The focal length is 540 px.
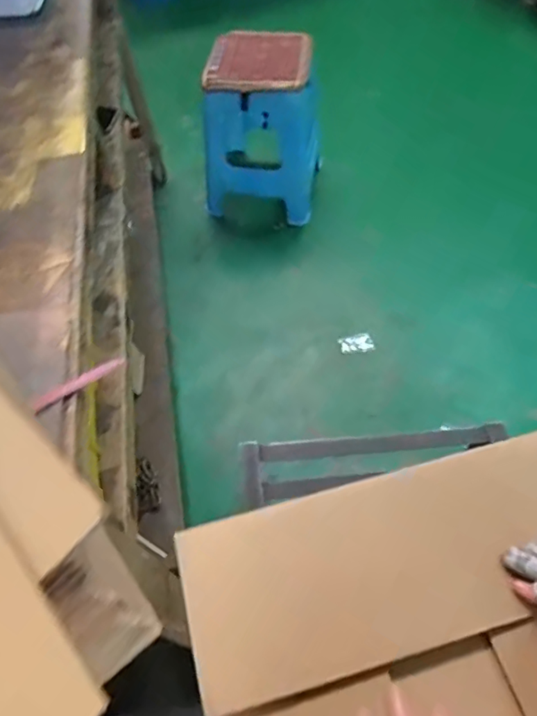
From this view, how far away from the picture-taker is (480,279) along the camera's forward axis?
159.3 centimetres

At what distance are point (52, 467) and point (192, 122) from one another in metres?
1.868

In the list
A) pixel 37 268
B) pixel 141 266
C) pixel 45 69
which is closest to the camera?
pixel 37 268

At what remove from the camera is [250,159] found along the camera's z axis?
1856mm

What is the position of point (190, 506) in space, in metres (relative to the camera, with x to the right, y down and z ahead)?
(-0.162, 0.310, 1.116)

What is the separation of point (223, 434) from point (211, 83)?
0.943 meters

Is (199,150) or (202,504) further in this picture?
(199,150)

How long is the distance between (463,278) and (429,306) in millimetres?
160

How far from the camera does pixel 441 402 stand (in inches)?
55.48

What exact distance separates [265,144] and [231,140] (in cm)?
13.2

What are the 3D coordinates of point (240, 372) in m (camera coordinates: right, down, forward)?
(-0.071, 0.036, 1.347)

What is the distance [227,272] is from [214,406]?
21.11 inches

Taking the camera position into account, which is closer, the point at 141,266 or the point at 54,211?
the point at 54,211

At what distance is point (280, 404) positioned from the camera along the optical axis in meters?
1.346

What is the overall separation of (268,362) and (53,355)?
84.2cm

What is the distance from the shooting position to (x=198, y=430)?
123.9 centimetres

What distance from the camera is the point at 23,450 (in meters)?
0.308

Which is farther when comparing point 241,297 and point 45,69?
point 241,297

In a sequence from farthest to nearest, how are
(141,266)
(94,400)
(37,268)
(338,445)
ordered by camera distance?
1. (141,266)
2. (338,445)
3. (94,400)
4. (37,268)

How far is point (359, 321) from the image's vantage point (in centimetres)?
158.9

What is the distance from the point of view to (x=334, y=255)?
1.702 m

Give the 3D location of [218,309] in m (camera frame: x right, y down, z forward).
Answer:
(-0.147, -0.143, 1.571)

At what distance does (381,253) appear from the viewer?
166.2cm
